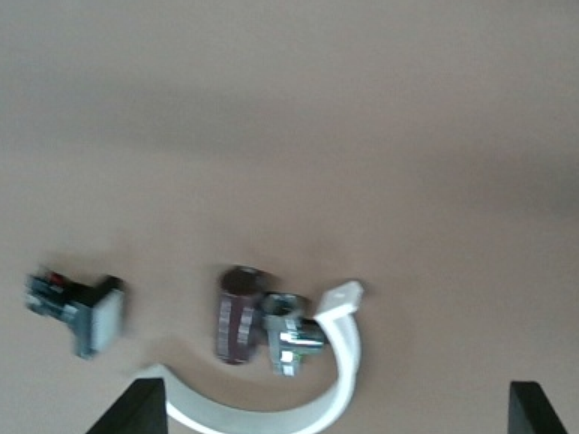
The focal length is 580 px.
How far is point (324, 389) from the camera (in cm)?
42.5
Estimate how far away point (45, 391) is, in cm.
45.9
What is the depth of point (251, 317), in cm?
36.7
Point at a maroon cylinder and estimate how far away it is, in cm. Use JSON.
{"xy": [237, 314], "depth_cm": 36.7}
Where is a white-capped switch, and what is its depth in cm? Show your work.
Position in the image: (84, 310)
Edge pixels: (31, 311), (124, 319)
Apparent size = sqrt((124 - 31)^2 + (319 - 311)^2) = 93 px
True size ≈ 6.2 cm
Depth = focal length * true size / apparent size = 580 * 6.2 / 93 = 38.7 cm
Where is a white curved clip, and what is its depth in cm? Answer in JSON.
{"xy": [276, 428], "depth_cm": 43.0}
